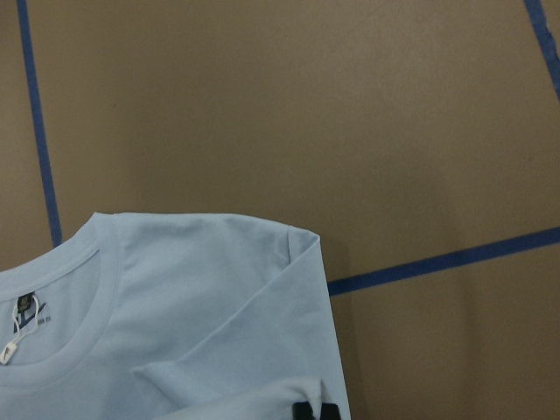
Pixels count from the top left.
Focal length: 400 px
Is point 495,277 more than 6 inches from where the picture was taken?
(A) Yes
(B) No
A
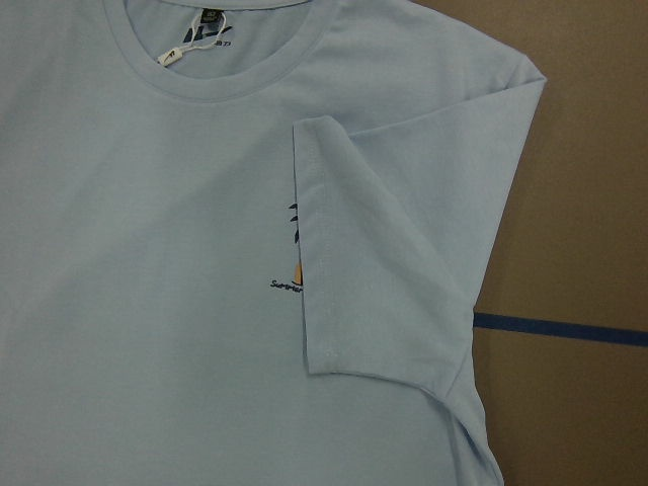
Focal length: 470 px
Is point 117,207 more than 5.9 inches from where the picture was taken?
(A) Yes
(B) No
A
